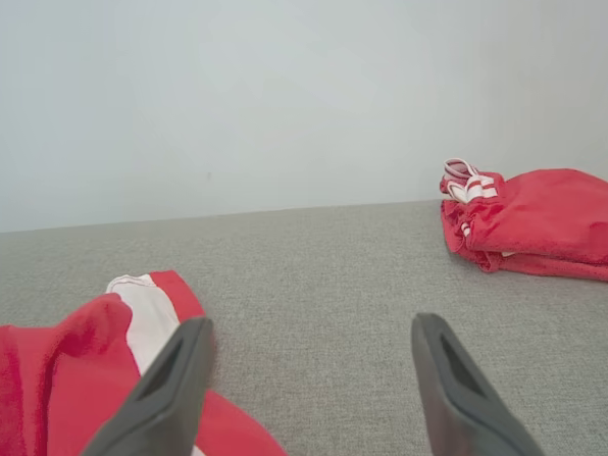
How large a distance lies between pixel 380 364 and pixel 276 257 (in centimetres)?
15.3

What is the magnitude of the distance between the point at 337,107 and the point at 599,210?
362mm

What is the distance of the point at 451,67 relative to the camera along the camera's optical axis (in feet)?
2.07

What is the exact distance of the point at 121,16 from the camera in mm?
638

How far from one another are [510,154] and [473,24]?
0.16 m

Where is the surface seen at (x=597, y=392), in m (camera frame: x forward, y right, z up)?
(0.242, 0.152, -0.084)

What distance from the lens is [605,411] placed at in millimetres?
230

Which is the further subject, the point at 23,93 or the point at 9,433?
the point at 23,93

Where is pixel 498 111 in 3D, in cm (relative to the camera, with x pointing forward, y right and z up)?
(64.2, 24.1, 14.2)

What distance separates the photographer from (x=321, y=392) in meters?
0.26

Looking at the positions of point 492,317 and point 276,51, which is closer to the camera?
point 492,317

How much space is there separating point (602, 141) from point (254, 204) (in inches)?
17.99

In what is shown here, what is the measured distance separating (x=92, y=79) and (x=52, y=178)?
14.7 centimetres

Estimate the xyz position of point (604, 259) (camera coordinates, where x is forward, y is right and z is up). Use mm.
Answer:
(335, 206, -21)

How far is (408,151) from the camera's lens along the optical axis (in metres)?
0.67

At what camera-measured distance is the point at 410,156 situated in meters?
0.67

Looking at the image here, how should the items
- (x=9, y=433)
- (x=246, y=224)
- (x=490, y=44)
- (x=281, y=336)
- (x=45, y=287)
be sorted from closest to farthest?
(x=9, y=433), (x=281, y=336), (x=45, y=287), (x=246, y=224), (x=490, y=44)

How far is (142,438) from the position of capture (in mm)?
74

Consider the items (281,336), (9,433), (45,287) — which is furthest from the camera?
(45,287)

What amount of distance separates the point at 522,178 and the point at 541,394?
0.809 ft

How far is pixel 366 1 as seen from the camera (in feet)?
2.01

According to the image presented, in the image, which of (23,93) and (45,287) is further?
(23,93)

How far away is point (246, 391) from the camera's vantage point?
26.2 centimetres
